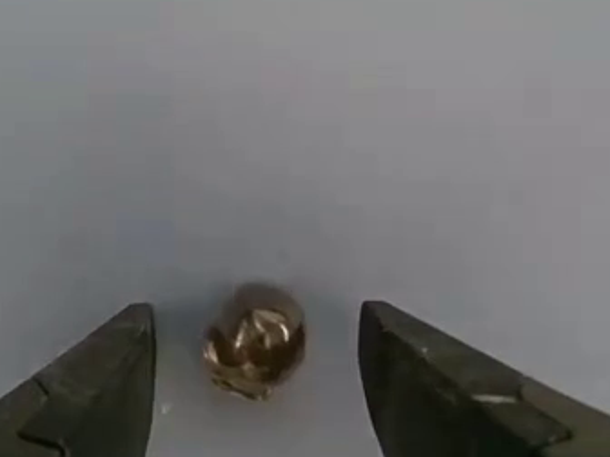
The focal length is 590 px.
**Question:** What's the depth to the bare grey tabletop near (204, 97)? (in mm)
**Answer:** 105 millimeters

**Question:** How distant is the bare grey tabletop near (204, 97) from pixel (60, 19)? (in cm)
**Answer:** 2.8 centimeters

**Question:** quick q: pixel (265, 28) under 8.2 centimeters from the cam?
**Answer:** No

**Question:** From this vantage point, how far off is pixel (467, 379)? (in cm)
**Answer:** 7.8 centimeters

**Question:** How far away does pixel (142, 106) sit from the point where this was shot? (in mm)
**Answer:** 102 millimeters

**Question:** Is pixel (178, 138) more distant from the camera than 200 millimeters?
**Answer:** No

